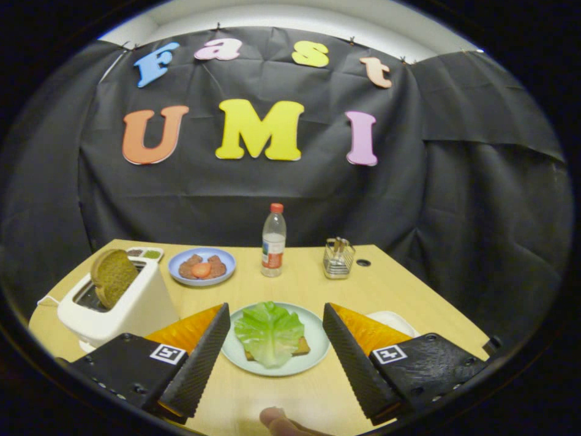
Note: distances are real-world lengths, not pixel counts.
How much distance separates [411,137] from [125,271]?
125.1 cm

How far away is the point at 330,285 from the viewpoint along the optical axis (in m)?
0.51

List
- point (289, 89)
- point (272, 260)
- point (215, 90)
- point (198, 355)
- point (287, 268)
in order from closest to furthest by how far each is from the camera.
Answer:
point (198, 355), point (272, 260), point (287, 268), point (215, 90), point (289, 89)

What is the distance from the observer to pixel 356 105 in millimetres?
772

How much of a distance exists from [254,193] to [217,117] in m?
0.41

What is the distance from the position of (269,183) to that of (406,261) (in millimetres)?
948

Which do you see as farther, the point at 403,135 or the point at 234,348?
the point at 403,135

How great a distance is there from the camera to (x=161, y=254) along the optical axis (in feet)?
1.75

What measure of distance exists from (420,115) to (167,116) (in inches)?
51.51

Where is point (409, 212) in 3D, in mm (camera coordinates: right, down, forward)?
(650, -39, 938)

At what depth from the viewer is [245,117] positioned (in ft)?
2.32

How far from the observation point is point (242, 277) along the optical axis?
1.665 ft

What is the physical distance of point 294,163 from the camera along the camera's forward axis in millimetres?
805

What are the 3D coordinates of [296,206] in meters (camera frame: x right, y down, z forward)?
(0.026, -0.059, 0.846)

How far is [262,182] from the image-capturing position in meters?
0.79

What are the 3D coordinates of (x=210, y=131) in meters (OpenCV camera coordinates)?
(-0.324, -0.409, 0.691)

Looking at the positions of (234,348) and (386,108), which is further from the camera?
(386,108)

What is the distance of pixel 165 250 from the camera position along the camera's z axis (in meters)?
0.59

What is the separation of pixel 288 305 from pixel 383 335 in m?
0.32

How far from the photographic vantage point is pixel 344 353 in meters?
0.08

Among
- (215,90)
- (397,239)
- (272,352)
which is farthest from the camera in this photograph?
(397,239)

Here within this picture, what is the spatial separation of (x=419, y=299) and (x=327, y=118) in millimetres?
873

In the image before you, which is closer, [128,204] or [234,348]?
[234,348]
